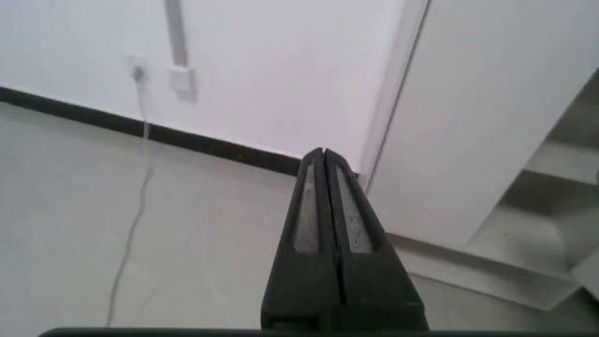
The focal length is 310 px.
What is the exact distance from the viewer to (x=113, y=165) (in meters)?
0.905

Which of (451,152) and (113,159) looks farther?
(113,159)

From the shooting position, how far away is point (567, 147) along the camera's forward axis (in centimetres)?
62.5

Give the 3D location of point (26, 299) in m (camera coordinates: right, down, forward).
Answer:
(-0.565, 0.265, 0.628)

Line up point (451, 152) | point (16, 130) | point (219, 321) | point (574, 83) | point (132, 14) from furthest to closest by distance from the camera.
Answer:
point (16, 130)
point (132, 14)
point (219, 321)
point (451, 152)
point (574, 83)

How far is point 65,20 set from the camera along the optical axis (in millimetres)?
819

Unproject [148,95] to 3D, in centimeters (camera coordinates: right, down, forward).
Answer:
(-44.4, -22.6, 90.1)

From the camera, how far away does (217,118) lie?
0.893 meters

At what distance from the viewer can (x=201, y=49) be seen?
0.776m

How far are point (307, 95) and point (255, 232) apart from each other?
1.235ft

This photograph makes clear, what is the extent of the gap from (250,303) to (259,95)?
1.689 feet

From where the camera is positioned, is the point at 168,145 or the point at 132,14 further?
the point at 168,145

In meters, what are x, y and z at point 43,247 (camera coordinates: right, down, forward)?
(-0.598, 0.178, 0.709)

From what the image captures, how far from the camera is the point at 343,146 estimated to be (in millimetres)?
848

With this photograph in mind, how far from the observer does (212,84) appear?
0.828 m

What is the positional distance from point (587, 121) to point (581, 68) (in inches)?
14.74

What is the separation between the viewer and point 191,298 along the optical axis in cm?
65.5

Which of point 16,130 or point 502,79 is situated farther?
point 16,130

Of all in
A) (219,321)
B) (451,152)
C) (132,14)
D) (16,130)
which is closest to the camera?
(451,152)

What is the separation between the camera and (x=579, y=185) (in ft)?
2.125

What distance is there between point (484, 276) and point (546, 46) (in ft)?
1.865

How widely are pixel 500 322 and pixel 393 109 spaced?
1.845 feet

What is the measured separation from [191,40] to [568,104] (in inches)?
30.55
